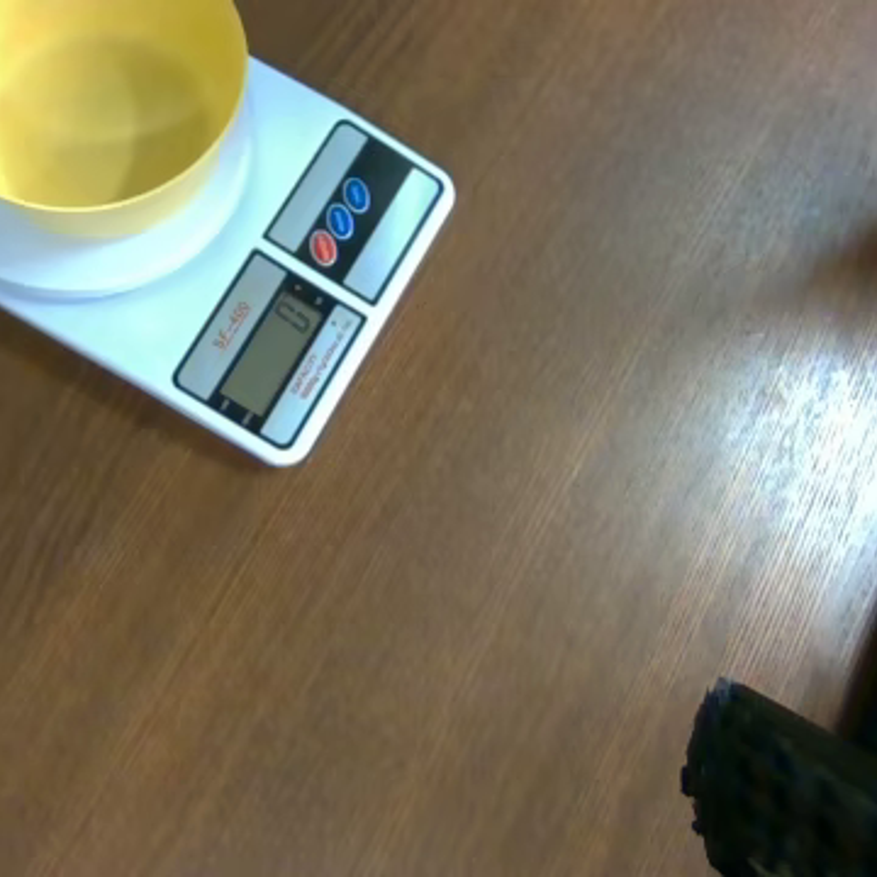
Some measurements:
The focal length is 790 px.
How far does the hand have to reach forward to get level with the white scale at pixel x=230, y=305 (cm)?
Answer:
24.6
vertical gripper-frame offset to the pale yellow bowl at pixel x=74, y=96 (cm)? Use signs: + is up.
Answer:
5.7
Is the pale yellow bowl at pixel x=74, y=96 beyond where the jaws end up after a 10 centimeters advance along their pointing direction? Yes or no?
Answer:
yes
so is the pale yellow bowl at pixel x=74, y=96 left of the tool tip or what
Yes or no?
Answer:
yes
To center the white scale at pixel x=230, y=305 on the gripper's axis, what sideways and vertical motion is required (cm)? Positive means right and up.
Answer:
(-4.4, -2.2)
